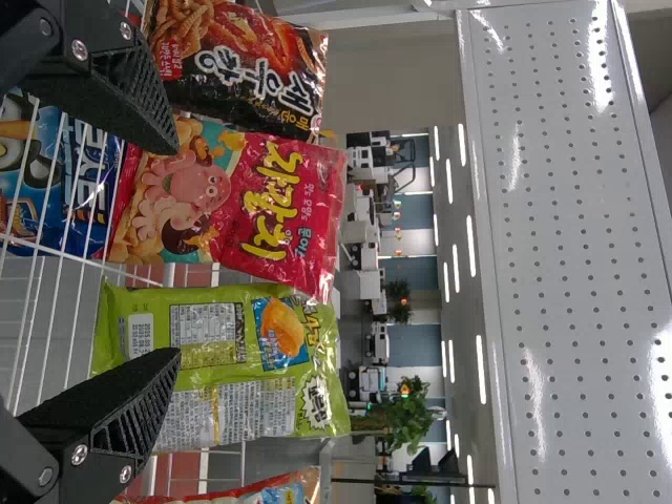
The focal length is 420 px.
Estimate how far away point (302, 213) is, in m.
0.420
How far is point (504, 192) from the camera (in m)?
0.441
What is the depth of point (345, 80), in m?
2.159
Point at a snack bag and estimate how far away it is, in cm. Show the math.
Pixel: (257, 377)
Endpoints: (220, 445), (221, 287)
Span in pixels = sqrt((221 - 220)^2 + (445 - 287)^2) = 158 px
Physical span: about 14.2 cm
Distance from the camera = focal length * physical span / span in pixels = 420 * 14.2 / 158 = 37.7 cm
